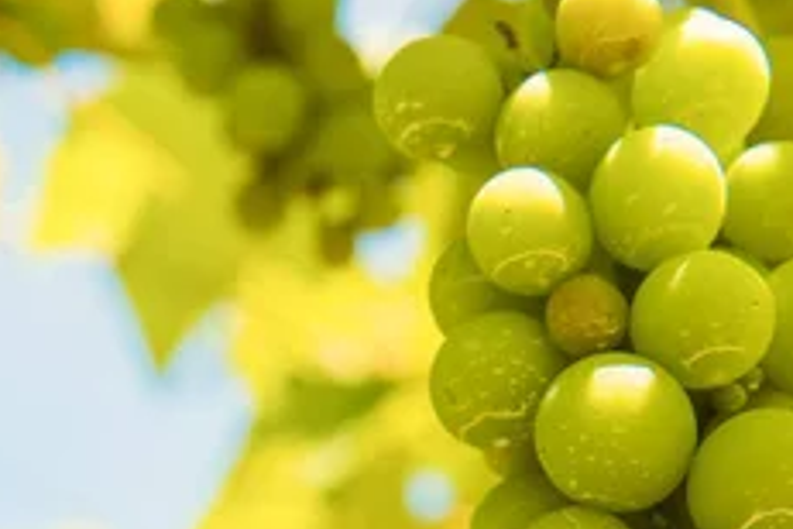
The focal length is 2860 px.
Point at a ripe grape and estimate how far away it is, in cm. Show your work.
Position in the image: (616, 431)
Opposite edges: (537, 407), (691, 458)
Apparent size = √((691 − 537)² + (458 − 407)²) = 162 px
Actual size ≈ 1.8 cm
Depth = focal length × actual size / apparent size = 2860 × 1.8 / 162 = 31.8 cm
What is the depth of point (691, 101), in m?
0.333
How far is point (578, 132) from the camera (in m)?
0.333
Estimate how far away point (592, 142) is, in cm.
33.3
